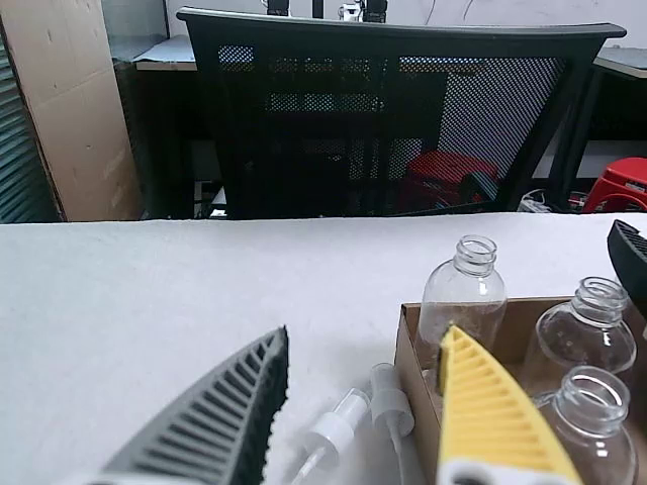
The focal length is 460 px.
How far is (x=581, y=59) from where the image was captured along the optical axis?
2.091 ft

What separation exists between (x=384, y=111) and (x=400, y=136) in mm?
53

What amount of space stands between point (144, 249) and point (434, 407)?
1.237 ft

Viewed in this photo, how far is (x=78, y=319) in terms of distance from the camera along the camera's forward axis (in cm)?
41.8

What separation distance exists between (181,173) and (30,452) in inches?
79.59

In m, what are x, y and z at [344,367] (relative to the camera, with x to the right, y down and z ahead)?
(0.015, 0.096, 0.357)

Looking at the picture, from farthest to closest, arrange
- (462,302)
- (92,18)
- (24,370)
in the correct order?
(92,18) → (24,370) → (462,302)

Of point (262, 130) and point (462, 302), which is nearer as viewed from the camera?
point (462, 302)

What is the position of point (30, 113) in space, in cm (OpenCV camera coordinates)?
(-76.7, -34.3, 119.4)

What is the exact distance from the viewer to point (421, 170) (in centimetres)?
79.8

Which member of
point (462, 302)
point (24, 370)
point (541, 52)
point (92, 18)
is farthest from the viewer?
point (92, 18)

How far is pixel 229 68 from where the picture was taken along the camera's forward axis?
2.193ft

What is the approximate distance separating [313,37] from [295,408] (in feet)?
1.670

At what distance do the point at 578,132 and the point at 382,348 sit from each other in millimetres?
1849

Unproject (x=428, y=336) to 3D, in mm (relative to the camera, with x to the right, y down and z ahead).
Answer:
(69, 61, 303)

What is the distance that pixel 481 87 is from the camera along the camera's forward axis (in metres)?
0.699

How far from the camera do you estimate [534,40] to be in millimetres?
613

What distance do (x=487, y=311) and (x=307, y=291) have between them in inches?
7.86

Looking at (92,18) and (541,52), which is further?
(92,18)

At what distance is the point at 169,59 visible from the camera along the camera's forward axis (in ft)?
5.751

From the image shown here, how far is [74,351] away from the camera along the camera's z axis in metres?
0.385

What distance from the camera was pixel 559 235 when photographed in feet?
1.756
